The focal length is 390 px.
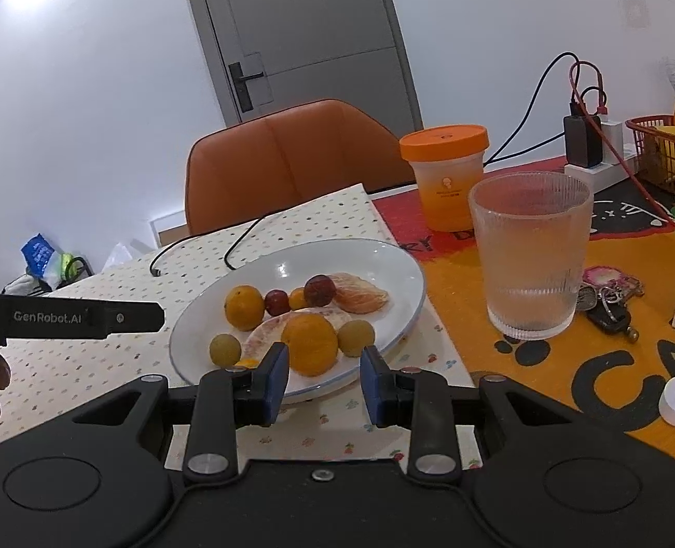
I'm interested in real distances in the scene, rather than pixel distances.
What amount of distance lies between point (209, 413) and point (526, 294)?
0.213 meters

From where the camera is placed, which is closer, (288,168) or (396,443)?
(396,443)

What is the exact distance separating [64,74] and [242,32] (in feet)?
2.984

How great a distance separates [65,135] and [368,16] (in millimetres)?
1555

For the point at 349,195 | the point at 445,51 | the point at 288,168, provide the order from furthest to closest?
1. the point at 445,51
2. the point at 288,168
3. the point at 349,195

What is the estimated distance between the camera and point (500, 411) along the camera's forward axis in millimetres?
73

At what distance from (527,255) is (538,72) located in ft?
2.567

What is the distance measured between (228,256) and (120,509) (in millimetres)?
481

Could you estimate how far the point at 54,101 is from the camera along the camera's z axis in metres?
1.376

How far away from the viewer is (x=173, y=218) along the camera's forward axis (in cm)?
172.6

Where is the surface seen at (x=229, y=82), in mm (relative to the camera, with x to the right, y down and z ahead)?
(-469, -839, 1506)

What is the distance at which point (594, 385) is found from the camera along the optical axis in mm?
191

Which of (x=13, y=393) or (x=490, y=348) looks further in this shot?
(x=13, y=393)

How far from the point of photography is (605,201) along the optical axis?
1.258 ft

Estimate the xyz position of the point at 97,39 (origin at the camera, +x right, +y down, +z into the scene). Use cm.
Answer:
(-110.8, -108.4, 129.6)

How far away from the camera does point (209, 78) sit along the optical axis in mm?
1494

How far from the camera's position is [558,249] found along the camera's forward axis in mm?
199

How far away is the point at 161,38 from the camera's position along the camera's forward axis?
1.366m

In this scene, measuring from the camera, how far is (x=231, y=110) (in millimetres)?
1562

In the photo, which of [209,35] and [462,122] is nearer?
[462,122]

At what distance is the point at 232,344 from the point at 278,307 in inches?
2.18

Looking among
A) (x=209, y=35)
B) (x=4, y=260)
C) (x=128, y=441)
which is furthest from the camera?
(x=4, y=260)

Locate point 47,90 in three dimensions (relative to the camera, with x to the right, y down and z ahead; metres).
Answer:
(-1.416, -0.889, 1.343)
